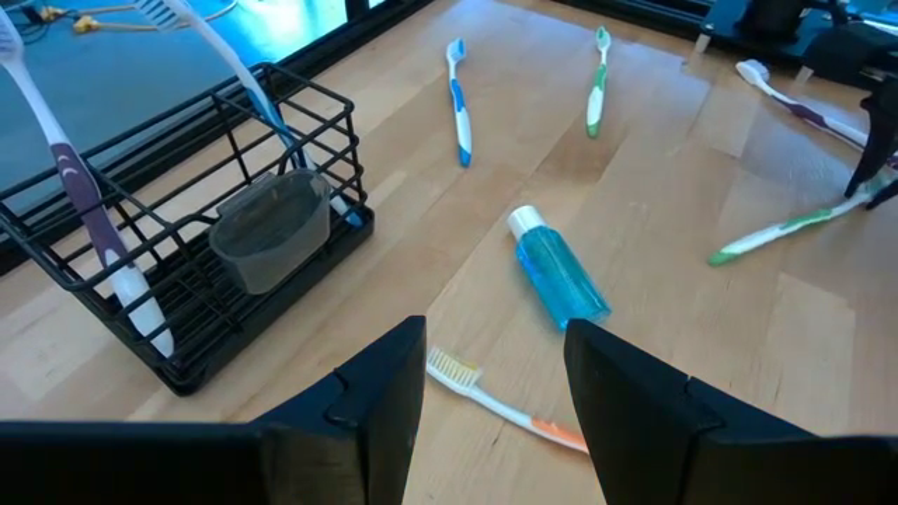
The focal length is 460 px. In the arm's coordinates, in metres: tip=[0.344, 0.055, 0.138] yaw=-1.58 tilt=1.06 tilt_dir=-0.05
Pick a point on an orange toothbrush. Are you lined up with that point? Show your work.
Orange toothbrush: pixel (498, 404)
Where the gripper would land, going straight down: (453, 493)
Gap right in the picture ≈ 0.026 m
Gap up in the picture ≈ 0.044 m
Picture right, in the arm's axes = (cos(yaw), sin(yaw)) = (cos(-1.58), sin(-1.58)) = (-0.009, -1.000)
Picture up, in the arm's axes = (-sin(yaw), cos(yaw)) = (1.000, -0.009)
Move = gap right × picture right + gap up × picture up = 0.026 × (-0.009, -1.000) + 0.044 × (1.000, -0.009) = (0.044, -0.026) m
Target = tip + move = (0.344, 0.055) + (0.044, -0.026) = (0.388, 0.029) m
Length of the move = √(0.044² + (-0.026)²) = 0.051 m
Lined up (within 0.02 m)? 0.051 ≥ 0.02, so no
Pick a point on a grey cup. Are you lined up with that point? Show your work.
Grey cup: pixel (268, 232)
Where the gripper would land, going straight down: (453, 493)
Gap right in the picture ≈ -0.091 m
Gap up in the picture ≈ 0.090 m
Picture right, in the arm's axes = (cos(yaw), sin(yaw)) = (cos(-1.58), sin(-1.58)) = (-0.009, -1.000)
Picture up, in the arm's axes = (-sin(yaw), cos(yaw)) = (1.000, -0.009)
Move = gap right × picture right + gap up × picture up = -0.091 × (-0.009, -1.000) + 0.090 × (1.000, -0.009) = (0.091, 0.090) m
Target = tip + move = (0.344, 0.055) + (0.091, 0.090) = (0.435, 0.145) m
Length of the move = √(0.091² + 0.090²) = 0.128 m
Lined up (within 0.02 m)? 0.128 ≥ 0.02, so no
